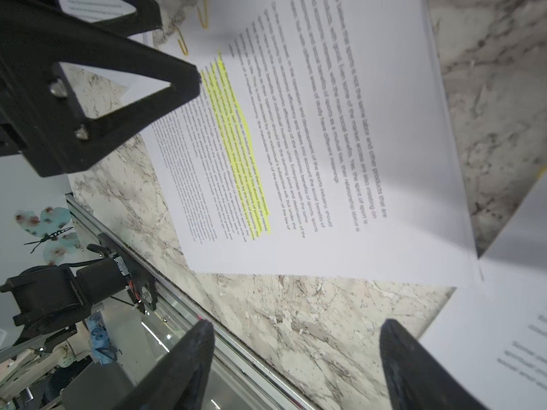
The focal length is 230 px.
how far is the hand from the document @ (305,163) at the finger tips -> About 10.2 cm
